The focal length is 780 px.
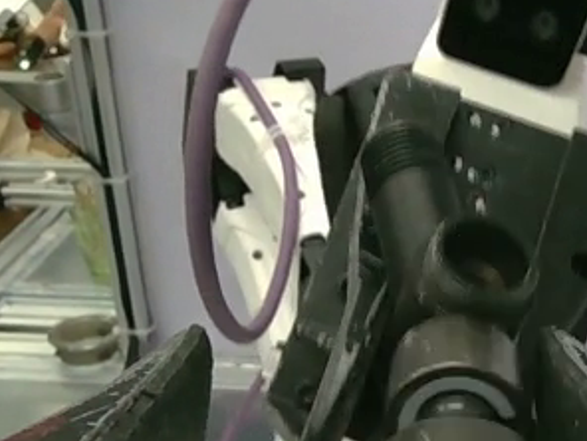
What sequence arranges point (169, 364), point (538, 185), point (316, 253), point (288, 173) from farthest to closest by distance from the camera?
point (288, 173)
point (316, 253)
point (538, 185)
point (169, 364)

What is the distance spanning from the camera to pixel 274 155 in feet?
1.486

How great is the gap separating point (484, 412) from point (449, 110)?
10.8 cm

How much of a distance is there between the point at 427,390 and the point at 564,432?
2.3 centimetres

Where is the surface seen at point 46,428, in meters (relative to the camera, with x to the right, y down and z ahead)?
(-0.030, 0.026, 0.100)

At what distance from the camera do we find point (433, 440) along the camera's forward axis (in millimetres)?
109

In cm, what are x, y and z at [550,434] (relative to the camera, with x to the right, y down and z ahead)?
(4.5, 3.7, 13.1)

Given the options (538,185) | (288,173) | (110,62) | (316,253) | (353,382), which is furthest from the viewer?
(110,62)

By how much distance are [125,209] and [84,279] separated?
0.296 metres

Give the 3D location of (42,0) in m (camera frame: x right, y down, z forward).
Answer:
(-0.205, -0.181, 0.680)

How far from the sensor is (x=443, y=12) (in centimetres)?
23.3

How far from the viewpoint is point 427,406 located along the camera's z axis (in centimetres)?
12.4

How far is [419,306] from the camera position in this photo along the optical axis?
14.4cm

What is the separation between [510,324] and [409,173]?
2.04 inches

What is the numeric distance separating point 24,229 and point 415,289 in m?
1.133

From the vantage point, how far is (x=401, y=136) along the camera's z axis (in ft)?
0.617

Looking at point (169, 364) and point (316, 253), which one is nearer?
point (169, 364)

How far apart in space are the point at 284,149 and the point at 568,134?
0.242 metres

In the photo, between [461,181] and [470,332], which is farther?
[461,181]

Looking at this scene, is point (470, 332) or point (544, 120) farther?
point (544, 120)

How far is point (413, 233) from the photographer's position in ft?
0.521

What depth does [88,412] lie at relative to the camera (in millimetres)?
105

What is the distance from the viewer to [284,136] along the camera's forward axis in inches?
18.35
